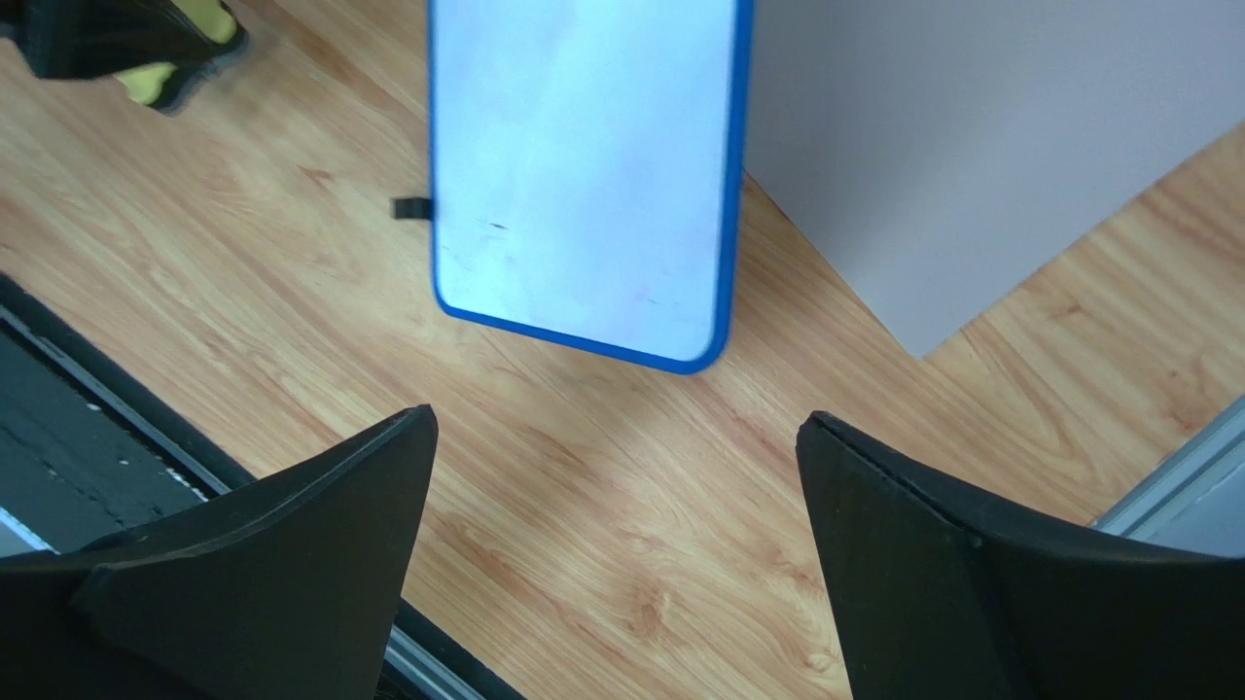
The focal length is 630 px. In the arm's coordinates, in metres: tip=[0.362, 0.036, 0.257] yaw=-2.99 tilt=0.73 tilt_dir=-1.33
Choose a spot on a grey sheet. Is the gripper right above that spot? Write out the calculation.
Grey sheet: at (950, 146)
Spot straight below the gripper: (640, 342)
Gap right in the image: about 0.169 m
Gap up in the image: about 0.097 m
Image right, in the arm's axes = (cos(yaw), sin(yaw)) = (cos(-2.99), sin(-2.99)) = (-0.989, -0.151)
Image up, in the arm's axes = (-sin(yaw), cos(yaw)) = (0.151, -0.989)
Move = gap right * image right + gap up * image up = 0.169 * (-0.989, -0.151) + 0.097 * (0.151, -0.989) = (-0.152, -0.121) m
Target = tip + move = (0.362, 0.036) + (-0.152, -0.121) = (0.210, -0.085) m
Length of the move = sqrt((-0.152)^2 + (-0.121)^2) = 0.194 m
Lined up (within 0.02 m)? 0.194 >= 0.02, so no
